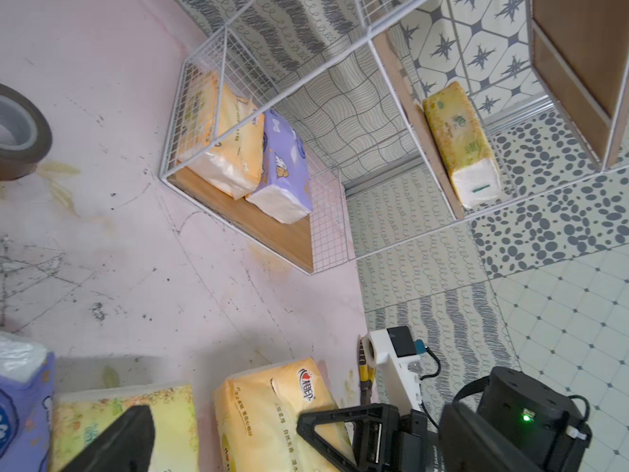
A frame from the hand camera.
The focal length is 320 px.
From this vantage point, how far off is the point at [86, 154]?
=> Approximately 271 millimeters.
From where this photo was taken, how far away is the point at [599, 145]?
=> Approximately 378 millimeters.
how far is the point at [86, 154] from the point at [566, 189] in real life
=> Approximately 822 millimeters.
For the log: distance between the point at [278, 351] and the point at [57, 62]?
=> Approximately 371 millimeters.
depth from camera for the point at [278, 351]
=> Approximately 418 millimeters.
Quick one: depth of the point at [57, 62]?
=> Approximately 273 millimeters.
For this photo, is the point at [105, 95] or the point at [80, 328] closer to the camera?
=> The point at [80, 328].
